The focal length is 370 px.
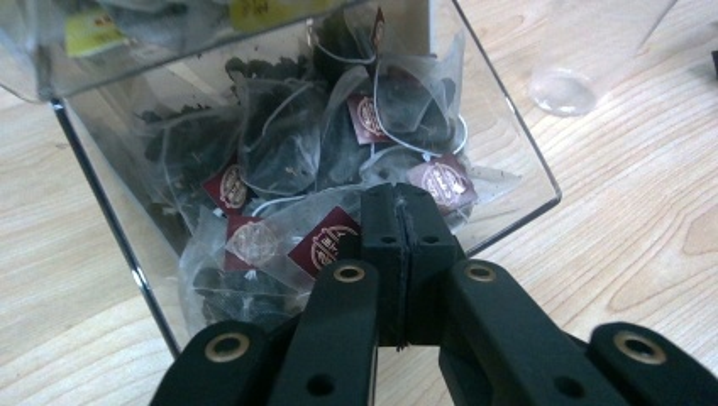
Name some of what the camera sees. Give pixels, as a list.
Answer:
- clear box (517, 159)
- tea bag (327, 242)

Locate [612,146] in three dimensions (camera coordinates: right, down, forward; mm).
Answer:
(166, -38, 240)

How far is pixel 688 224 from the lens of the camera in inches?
8.03

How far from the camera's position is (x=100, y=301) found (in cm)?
18.9

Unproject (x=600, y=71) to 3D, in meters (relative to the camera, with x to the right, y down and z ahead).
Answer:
(0.153, -0.083, 0.231)

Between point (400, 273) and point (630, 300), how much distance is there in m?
0.163

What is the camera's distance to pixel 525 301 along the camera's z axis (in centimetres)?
6.5

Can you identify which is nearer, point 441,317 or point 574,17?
point 441,317

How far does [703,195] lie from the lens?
215 millimetres

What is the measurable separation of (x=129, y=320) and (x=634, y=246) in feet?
0.876

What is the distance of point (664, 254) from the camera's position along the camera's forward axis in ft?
0.636

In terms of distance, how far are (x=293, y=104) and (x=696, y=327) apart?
0.687 feet

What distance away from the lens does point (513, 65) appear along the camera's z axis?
294 mm

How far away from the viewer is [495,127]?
252 mm

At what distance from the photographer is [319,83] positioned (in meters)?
0.143

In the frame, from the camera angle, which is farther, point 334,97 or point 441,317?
point 334,97

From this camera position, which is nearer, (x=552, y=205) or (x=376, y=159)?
(x=376, y=159)

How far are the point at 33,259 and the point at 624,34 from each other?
35.9 centimetres
